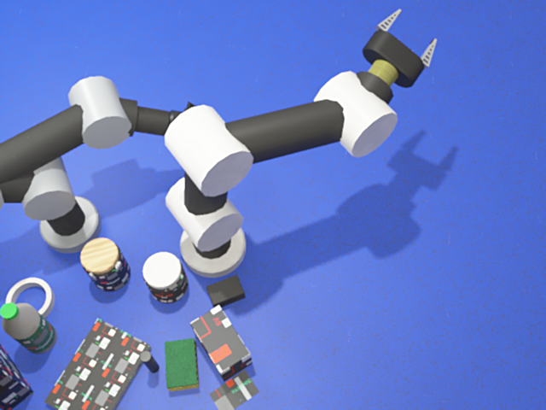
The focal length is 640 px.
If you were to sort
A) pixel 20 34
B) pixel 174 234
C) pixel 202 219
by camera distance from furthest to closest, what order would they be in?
pixel 20 34
pixel 174 234
pixel 202 219

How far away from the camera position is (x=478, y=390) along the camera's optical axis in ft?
4.182

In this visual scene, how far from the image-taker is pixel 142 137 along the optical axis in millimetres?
1588

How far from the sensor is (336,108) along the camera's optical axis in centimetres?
115.0

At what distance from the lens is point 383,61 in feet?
3.949

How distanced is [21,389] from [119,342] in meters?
0.202

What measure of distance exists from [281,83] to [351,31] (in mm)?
254

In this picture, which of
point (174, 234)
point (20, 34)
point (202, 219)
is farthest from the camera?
point (20, 34)

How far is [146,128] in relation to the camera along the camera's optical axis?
1.330 meters

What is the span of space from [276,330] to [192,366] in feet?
0.623

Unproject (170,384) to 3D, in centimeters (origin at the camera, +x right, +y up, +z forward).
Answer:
(-20.2, -35.2, 126.6)

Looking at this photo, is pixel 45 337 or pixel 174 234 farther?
pixel 174 234

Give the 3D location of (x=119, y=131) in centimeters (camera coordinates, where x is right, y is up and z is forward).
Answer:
(-31.1, 14.7, 130.4)

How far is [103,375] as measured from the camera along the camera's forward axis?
1293 mm

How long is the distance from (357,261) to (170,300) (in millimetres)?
412

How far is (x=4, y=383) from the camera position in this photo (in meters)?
1.190

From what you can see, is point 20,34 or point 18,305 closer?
point 18,305

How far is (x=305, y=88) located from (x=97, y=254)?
678 mm

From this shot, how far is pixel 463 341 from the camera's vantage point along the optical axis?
1.323m

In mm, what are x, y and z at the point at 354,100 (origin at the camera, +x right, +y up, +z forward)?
(145, 186, 1150)

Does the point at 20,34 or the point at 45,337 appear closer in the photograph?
the point at 45,337

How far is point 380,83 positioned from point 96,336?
763 millimetres

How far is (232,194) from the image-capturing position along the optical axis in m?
1.503
